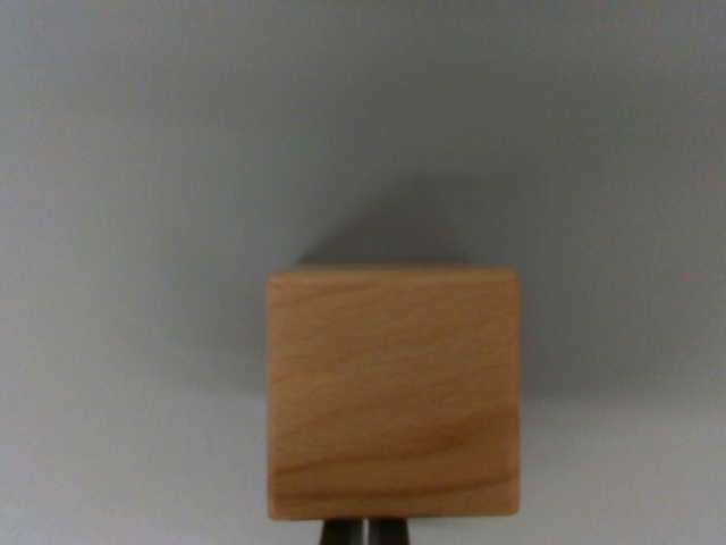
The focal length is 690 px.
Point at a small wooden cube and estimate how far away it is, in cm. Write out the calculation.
Location: (394, 369)
Edge pixels: (393, 267), (393, 517)
Apparent size = 517 − 267 = 250 px
Real size ≈ 4.2 cm
Distance = focal length × real size / apparent size = 690 × 4.2 / 250 = 11.6 cm
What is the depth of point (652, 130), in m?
0.160
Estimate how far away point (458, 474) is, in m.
0.116
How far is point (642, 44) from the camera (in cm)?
16.0
